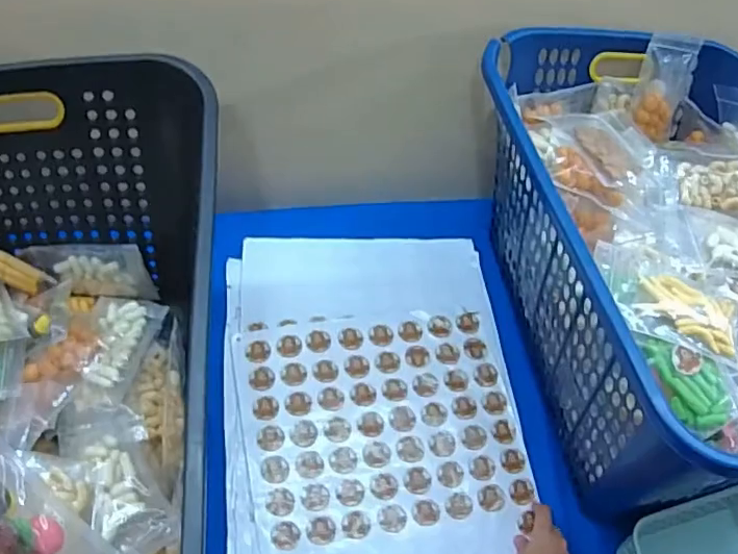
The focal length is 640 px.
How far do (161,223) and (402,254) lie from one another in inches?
13.53

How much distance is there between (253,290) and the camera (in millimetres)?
833

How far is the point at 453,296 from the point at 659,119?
38.1cm

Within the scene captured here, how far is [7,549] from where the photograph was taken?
21.7 cm

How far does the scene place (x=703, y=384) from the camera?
0.548 m

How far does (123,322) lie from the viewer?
27.07 inches

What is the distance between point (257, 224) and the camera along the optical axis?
88.6cm

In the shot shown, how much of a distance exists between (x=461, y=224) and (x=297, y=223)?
0.238m

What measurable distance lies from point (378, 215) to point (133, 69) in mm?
447

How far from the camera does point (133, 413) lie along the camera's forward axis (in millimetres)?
633

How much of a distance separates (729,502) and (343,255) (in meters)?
0.616

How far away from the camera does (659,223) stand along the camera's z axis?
2.190 feet

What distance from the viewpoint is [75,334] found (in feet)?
2.135

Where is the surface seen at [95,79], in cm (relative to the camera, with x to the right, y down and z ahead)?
(-26.9, -19.8, 57.2)

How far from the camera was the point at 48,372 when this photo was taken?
2.008 ft

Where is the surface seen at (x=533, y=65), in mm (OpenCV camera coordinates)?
(205, -261, 742)

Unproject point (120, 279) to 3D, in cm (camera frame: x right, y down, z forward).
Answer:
(-29.7, 0.2, 72.4)
